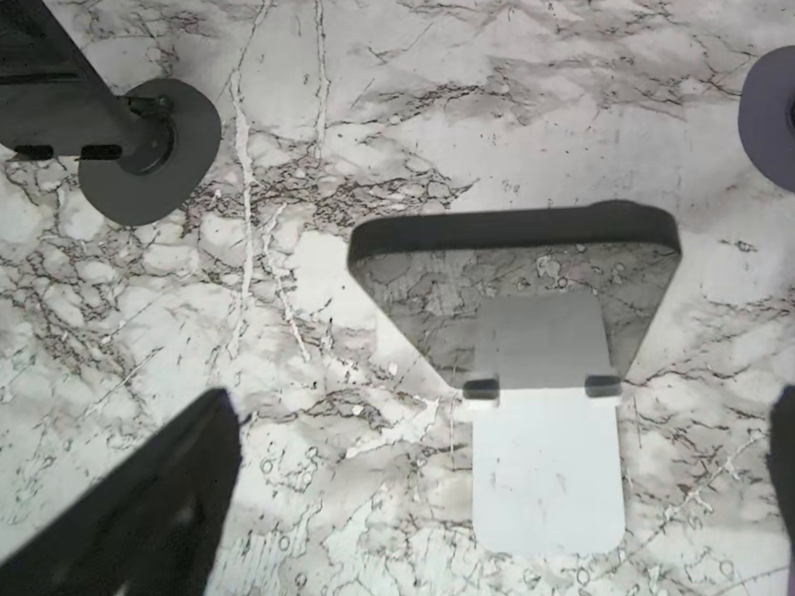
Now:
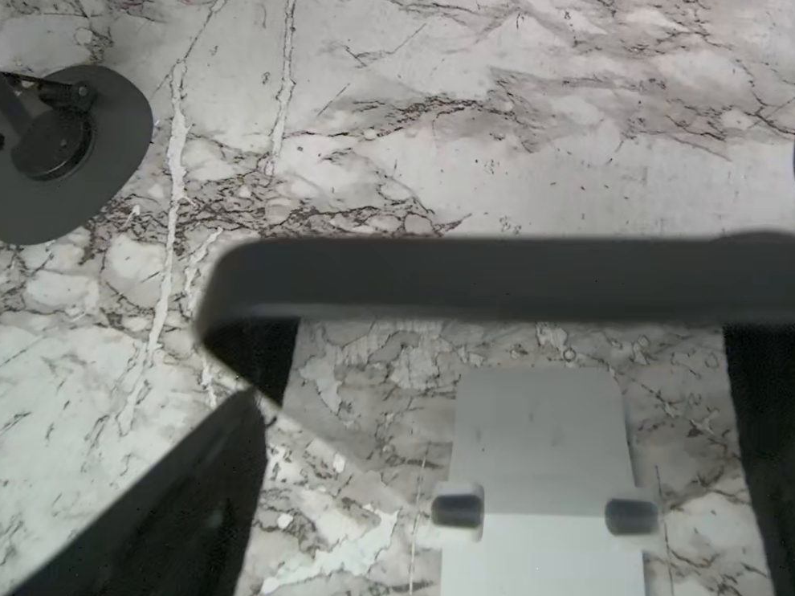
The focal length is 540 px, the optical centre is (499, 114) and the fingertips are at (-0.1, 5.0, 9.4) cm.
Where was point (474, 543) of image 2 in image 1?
[494, 409]
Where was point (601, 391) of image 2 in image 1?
[587, 306]
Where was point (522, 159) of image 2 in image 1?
[518, 131]
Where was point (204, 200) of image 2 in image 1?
[269, 182]
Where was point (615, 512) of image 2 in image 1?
[592, 383]
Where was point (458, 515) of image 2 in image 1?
[482, 392]
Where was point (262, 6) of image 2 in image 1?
[296, 17]
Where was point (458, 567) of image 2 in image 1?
[484, 431]
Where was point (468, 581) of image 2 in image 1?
[492, 440]
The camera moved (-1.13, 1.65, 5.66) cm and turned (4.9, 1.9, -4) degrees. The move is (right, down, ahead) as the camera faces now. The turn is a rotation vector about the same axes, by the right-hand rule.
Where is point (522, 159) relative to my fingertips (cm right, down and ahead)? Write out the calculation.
Match in image 1: (518, 131)
Lens distortion: small
Corrected for the turn = (518, 131) rotated by (-4.9, -1.9, 4) degrees = (497, 178)
Disparity in x = 497 − 522 = -25 px
Pixels from centre = 497 − 499 = -2 px
Depth = (focal length × move right − pixels from centre × move ahead) / disparity = (540 × (-1.13) − (-2) × 5.66) / (-25) = (-610.2 − (-11.32)) / (-25) = -598.88 / (-25) = 24.0 cm
Right of the camera = (x − centre x) × depth / focal length = (522 − 499) × 24.0 / 540 = 1.0 cm
Down from the camera = (y − centre y) × depth / focal length = (159 − 114) × 24.0 / 540 = 2.0 cm
From the fingertips = (right, down, depth) − fingertips = (1.0, 2.0, 24.0) − (-0.1, 5.0, 9.4) = (1.1, -3.0, 14.6) cm
Is that point where the fingertips would close? no
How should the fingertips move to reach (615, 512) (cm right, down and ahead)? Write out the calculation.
Match in image 1: (592, 383)
Lens distortion: small
Corrected for the turn = (592, 383) rotated by (-4.9, -1.9, 4) degrees = (556, 447)
Disparity in y = 447 − 512 = -65 px
Pixels from centre = 447 − 114 = 333 px
Depth = (focal length × move down − pixels from centre × move ahead) / disparity = (540 × 1.65 − 333 × 5.66) / (-65) = (891 − 1884.78) / (-65) = -993.78 / (-65) = 15.3 cm
Right of the camera ≈ 3.3 cm
Down from the camera ≈ 10.6 cm
From the fingertips = (right, down, depth) − fingertips = (3.3, 10.6, 15.3) − (-0.1, 5.0, 9.4) = (3.4, 5.6, 5.9) cm
Is that point where the fingertips would close? no
